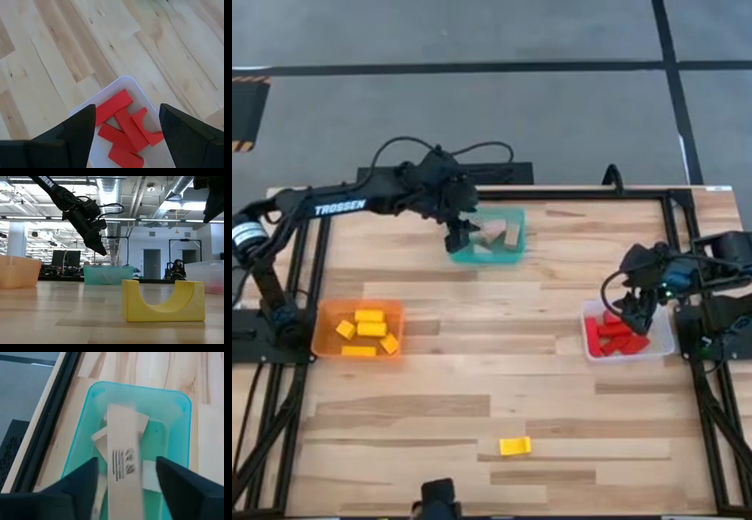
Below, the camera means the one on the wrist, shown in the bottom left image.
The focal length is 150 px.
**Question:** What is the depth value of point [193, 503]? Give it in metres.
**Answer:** ~0.064 m

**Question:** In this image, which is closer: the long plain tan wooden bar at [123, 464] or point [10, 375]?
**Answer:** the long plain tan wooden bar at [123, 464]

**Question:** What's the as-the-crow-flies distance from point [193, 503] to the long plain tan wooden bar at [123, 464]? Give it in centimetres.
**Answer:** ~13.2 cm

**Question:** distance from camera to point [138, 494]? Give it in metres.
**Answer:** ~0.179 m

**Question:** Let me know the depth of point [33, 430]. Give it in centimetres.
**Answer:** ~23.7 cm

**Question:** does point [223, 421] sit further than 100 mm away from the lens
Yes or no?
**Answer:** yes

